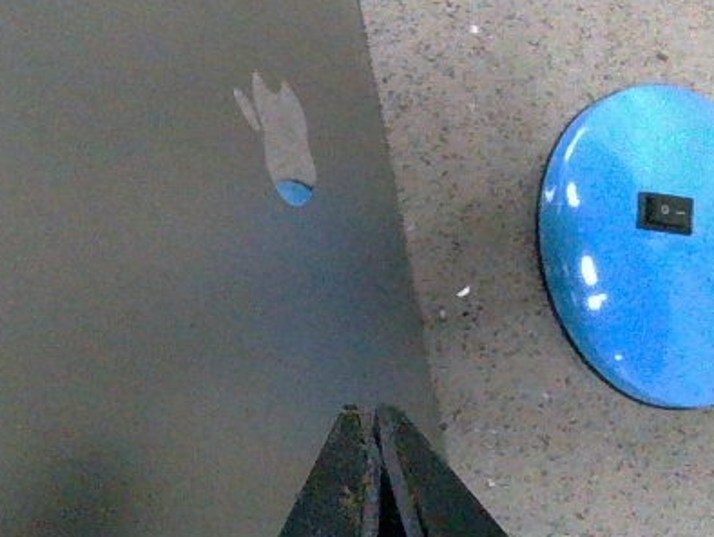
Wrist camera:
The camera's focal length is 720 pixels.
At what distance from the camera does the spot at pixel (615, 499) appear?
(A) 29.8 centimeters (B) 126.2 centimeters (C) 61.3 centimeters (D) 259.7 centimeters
(A) 29.8 centimeters

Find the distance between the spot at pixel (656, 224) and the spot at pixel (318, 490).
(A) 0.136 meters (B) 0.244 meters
(B) 0.244 meters

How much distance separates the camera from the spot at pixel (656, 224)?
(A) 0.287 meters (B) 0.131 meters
(A) 0.287 meters

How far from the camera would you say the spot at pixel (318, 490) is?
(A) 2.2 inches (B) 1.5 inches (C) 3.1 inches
(C) 3.1 inches

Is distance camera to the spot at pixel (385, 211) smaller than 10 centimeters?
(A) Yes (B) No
(B) No

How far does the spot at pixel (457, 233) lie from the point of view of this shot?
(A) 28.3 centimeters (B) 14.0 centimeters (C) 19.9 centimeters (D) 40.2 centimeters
(A) 28.3 centimeters

